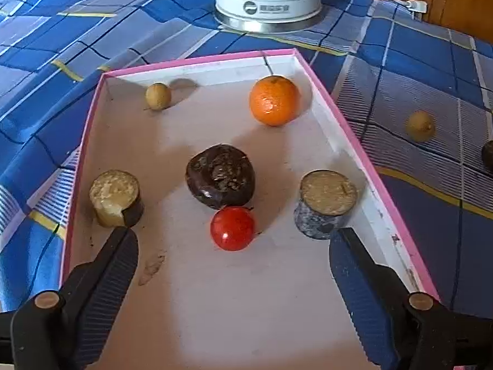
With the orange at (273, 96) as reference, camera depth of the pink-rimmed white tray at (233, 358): closer.
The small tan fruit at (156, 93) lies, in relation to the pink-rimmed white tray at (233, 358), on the left side of it in the image.
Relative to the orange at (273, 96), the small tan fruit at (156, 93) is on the left in the image.
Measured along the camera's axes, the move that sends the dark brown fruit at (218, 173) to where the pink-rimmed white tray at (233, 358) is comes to 0.9 cm right, 9.1 cm down and 6.0 cm back.
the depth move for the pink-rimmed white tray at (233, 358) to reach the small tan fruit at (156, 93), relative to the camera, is farther
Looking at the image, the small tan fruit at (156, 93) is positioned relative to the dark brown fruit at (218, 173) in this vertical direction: up.
